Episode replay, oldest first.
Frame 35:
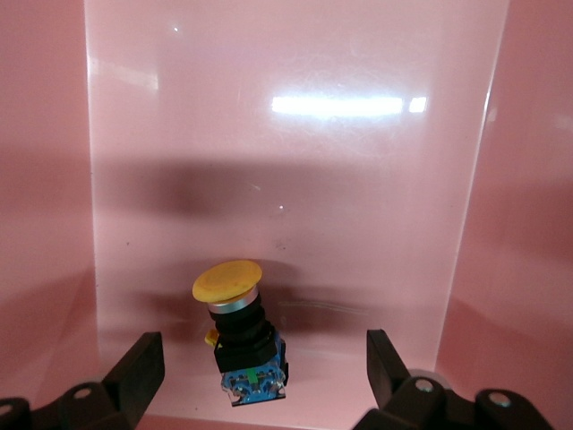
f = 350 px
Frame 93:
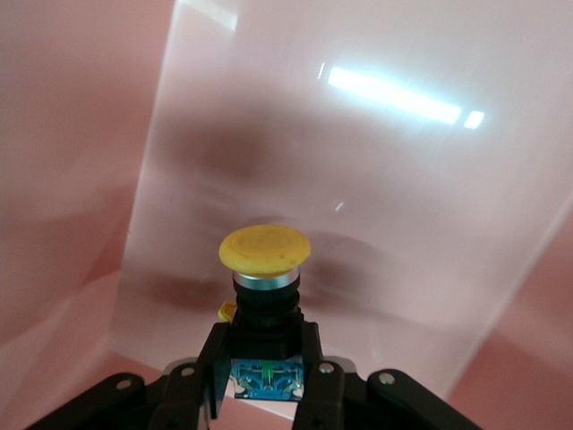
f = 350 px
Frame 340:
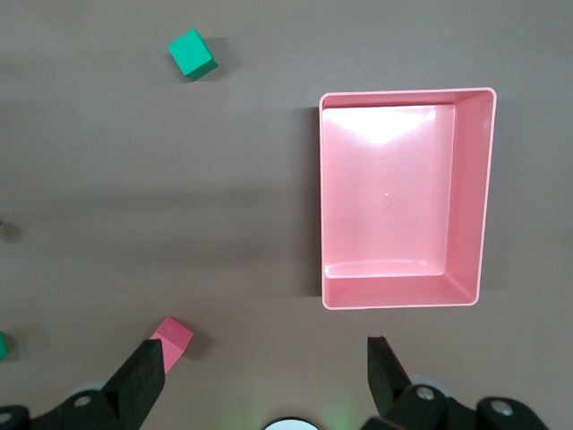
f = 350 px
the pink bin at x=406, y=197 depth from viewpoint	59.5 cm
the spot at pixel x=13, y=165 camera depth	59.7 cm
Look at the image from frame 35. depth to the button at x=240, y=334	19.1 cm
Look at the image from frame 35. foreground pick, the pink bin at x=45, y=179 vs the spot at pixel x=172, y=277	The pink bin at x=45, y=179
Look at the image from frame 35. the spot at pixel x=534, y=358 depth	14.0 cm
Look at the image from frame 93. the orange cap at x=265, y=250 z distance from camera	14.6 cm
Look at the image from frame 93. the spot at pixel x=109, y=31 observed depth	14.0 cm
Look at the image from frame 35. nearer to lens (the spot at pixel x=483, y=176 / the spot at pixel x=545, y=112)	The spot at pixel x=545, y=112
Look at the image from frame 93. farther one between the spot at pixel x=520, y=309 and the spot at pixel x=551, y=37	The spot at pixel x=520, y=309
